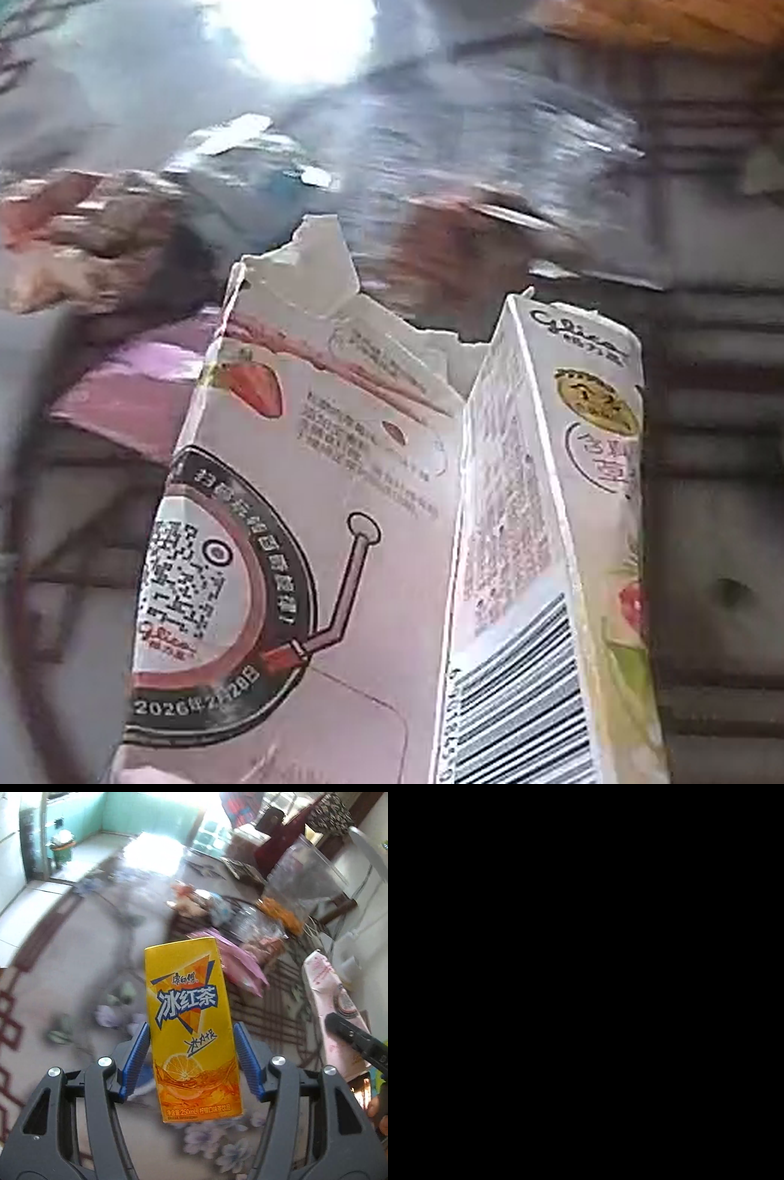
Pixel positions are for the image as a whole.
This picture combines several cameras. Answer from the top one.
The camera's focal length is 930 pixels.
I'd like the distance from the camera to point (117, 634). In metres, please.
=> 0.287 m from the camera.
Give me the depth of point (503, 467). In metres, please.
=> Somewhere near 0.116 m.
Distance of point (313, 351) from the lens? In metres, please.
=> I'd say 0.130 m.
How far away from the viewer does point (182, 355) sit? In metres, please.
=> That's 0.306 m.
